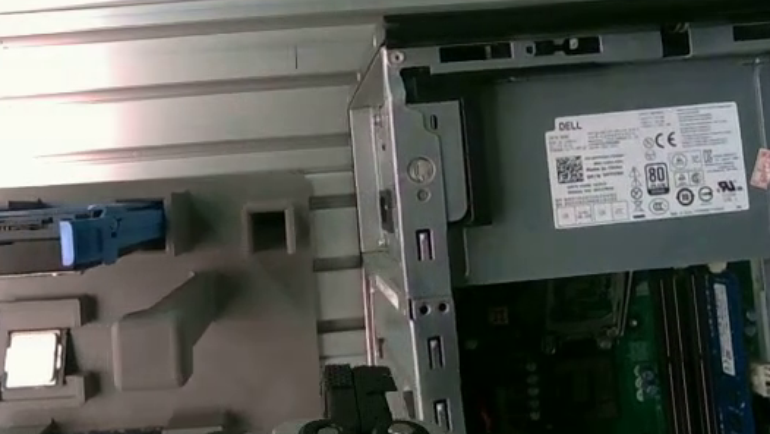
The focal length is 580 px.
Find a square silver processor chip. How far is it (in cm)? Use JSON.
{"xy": [34, 361], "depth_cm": 35.3}
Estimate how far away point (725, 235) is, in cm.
22.2
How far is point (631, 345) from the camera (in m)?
0.360
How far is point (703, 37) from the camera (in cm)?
21.6
